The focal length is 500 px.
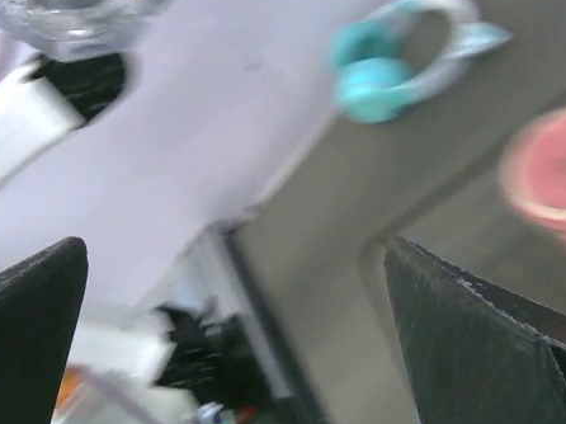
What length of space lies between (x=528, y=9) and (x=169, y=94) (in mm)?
474

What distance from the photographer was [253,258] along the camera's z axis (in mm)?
732

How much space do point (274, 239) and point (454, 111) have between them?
0.968 ft

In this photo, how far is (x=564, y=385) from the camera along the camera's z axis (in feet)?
0.24

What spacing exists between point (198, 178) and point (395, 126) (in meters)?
0.33

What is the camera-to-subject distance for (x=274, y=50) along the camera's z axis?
0.73 m

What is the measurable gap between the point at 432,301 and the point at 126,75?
0.32 metres

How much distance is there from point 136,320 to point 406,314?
16.96 inches

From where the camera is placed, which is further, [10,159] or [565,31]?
[565,31]

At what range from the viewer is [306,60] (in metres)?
0.76

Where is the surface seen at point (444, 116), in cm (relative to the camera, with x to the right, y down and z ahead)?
(18.8, -11.2, 58.7)

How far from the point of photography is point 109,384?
0.83m

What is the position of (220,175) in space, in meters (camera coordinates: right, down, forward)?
(-0.105, -0.061, 0.819)

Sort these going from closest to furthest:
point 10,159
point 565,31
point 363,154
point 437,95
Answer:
1. point 10,159
2. point 565,31
3. point 437,95
4. point 363,154

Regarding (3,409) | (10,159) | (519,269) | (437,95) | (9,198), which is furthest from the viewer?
(9,198)

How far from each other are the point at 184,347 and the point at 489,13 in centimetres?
52.8

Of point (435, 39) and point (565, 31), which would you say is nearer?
point (565, 31)

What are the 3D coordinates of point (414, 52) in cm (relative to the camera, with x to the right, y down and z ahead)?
(17.7, -21.6, 67.1)

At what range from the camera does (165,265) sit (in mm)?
881

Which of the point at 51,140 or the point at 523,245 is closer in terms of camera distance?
the point at 51,140

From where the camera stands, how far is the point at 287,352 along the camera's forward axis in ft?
2.00

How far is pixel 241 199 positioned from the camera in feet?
2.82

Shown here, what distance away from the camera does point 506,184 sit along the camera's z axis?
0.50m
